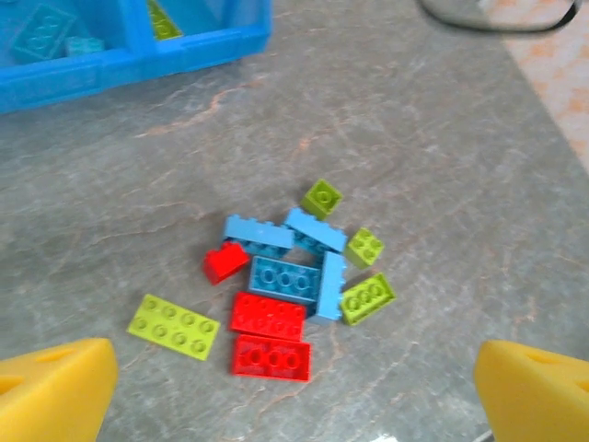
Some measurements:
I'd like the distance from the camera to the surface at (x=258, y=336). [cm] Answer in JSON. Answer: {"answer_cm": 31.3}
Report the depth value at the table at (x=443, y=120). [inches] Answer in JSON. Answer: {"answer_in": 21.8}
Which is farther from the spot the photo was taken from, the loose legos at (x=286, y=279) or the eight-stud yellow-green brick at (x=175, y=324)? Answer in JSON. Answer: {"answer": "loose legos"}
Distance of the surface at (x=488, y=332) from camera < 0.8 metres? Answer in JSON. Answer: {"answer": true}
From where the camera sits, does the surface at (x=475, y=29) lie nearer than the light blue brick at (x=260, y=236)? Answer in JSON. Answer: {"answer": false}
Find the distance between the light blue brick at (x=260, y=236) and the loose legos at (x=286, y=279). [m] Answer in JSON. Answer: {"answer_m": 0.047}
